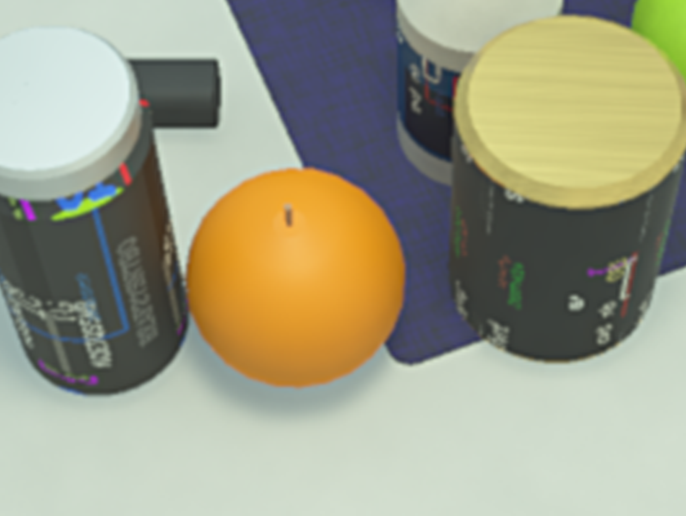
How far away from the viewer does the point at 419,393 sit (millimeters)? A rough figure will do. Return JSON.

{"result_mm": 626}

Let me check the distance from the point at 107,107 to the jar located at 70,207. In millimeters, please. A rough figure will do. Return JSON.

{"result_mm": 32}

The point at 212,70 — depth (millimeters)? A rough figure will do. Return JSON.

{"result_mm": 674}

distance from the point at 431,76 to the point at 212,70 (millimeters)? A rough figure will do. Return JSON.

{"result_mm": 100}

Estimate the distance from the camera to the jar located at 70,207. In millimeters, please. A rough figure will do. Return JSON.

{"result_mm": 522}

